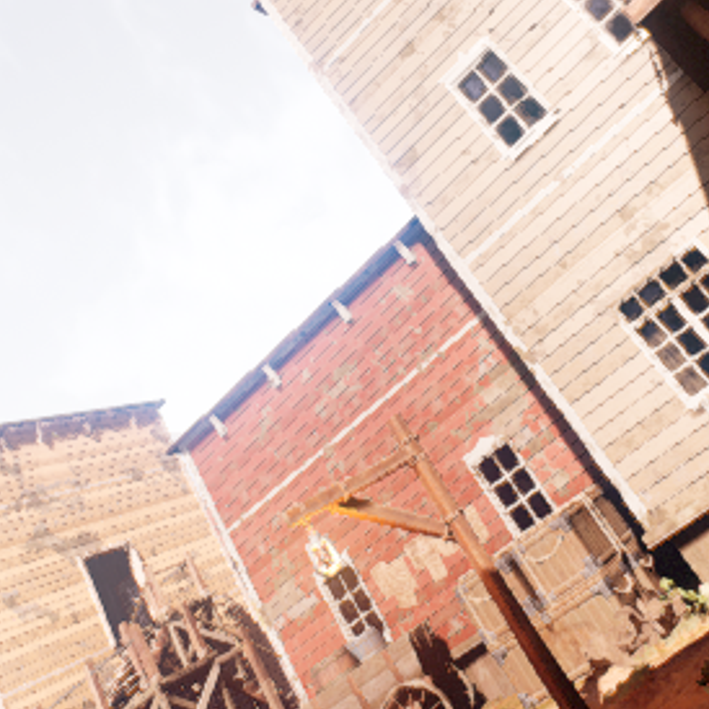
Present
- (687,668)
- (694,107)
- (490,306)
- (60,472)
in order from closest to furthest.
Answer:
(687,668)
(694,107)
(490,306)
(60,472)

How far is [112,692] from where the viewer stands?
2057 centimetres

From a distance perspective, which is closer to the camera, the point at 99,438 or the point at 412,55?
the point at 412,55

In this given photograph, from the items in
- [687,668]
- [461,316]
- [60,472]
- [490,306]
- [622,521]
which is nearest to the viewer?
[687,668]

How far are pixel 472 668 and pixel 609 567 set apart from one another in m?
4.32

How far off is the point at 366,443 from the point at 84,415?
1186 centimetres

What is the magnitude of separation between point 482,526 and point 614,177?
6.93m

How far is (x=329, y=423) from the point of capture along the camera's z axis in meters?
16.7

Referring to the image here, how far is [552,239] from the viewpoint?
11.0 meters

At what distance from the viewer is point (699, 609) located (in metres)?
10.4

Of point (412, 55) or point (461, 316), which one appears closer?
point (412, 55)

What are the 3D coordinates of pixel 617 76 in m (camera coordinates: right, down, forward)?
(3.45, -3.66, 10.37)

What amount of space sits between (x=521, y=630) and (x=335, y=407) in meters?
8.44

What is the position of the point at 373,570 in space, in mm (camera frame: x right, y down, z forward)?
(343, 3679, 16359)

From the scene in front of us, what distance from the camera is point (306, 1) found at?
12.9 m

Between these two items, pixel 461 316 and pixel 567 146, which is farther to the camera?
pixel 461 316

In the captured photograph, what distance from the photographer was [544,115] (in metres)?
11.6

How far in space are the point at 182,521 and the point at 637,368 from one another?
706 inches

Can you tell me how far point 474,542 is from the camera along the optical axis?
28.8 feet

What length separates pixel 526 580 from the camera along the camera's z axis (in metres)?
12.9

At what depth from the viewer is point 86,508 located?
23533mm

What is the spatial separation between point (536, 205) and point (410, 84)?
2.75 m

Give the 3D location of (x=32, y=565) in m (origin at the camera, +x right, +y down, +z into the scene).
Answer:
(-7.77, 4.77, 21.50)
